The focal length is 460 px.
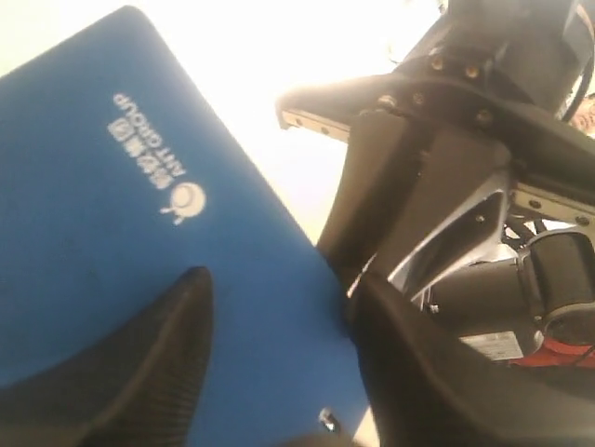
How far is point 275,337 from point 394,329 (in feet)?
0.149

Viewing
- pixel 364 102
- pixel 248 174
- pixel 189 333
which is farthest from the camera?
pixel 364 102

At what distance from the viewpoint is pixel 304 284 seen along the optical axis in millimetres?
130

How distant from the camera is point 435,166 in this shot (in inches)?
5.42

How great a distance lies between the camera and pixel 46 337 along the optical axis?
11.1cm

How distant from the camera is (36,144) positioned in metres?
0.114

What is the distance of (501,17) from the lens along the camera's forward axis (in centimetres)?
16.2

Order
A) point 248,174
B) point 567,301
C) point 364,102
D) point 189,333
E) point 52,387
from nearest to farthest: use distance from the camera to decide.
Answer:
point 52,387 → point 189,333 → point 248,174 → point 364,102 → point 567,301

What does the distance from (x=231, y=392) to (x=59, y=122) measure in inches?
3.23

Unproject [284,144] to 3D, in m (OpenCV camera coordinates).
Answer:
(-0.009, -0.043, 0.338)

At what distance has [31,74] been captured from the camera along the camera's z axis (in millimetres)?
115

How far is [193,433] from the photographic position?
11.8 cm

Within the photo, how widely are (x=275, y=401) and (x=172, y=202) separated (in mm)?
61

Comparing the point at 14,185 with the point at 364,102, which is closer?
the point at 14,185

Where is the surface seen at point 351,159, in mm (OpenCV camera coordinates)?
(18, -14, 147)

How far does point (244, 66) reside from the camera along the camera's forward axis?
0.323 metres

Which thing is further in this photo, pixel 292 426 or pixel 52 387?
pixel 292 426

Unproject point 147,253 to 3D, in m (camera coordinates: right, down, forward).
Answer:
(-0.038, 0.013, 0.118)

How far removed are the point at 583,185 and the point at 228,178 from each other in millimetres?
106

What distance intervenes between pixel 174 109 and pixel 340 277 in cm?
6.7

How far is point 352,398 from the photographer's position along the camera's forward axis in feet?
0.443

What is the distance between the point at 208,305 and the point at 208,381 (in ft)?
0.078

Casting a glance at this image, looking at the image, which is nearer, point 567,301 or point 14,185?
point 14,185
